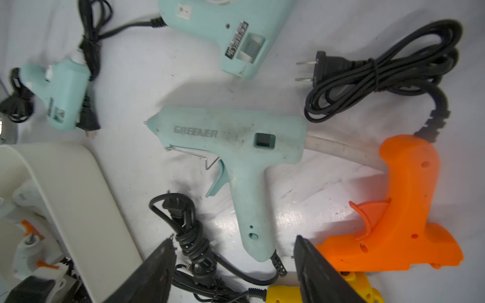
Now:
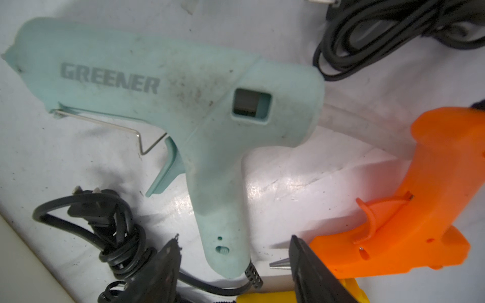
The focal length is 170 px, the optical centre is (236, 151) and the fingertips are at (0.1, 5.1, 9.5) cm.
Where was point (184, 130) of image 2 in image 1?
[228, 156]
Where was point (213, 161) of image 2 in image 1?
[245, 173]
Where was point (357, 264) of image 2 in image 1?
[359, 256]
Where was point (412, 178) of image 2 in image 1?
[390, 186]
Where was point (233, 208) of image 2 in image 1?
[259, 205]
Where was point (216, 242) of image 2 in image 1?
[248, 229]
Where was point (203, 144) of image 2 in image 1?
[240, 162]
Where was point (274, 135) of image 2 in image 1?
[279, 157]
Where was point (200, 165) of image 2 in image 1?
[237, 175]
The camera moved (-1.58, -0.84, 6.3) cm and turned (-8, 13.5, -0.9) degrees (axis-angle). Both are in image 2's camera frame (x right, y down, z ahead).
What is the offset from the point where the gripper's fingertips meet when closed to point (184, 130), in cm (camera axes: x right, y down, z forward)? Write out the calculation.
In image 1: (228, 156)
Lens distortion: small
With the camera's turn undone = (228, 156) rotated by (8, -13.5, 0.9) degrees = (187, 131)
Disparity in x = 187 - 184 = 3 px, too small to triangulate
Depth by eye ≈ 8.1 cm
Right of the camera = (x - centre x) × depth / focal length = (184 - 236) × 8.1 / 170 = -2.5 cm
Down from the camera = (y - centre y) × depth / focal length = (130 - 151) × 8.1 / 170 = -1.0 cm
Offset = (right, down, depth) - fingertips = (-2.5, -1.0, 8.1) - (0.1, 5.1, 9.5) = (-2.6, -6.1, -1.4) cm
Between the fingers? no
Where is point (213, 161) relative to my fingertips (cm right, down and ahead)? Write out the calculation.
In image 1: (245, 173)
Lens distortion: small, but non-square pixels can throw off triangulation
Depth by eye ≈ 8.7 cm
Right of the camera = (x - centre x) × depth / focal length = (213 - 236) × 8.7 / 170 = -1.2 cm
Down from the camera = (y - centre y) × depth / focal length = (161 - 151) × 8.7 / 170 = 0.5 cm
Offset = (right, down, depth) - fingertips = (-1.2, 0.5, 8.7) - (0.1, 5.1, 9.5) = (-1.3, -4.6, -0.8) cm
Between the fingers? no
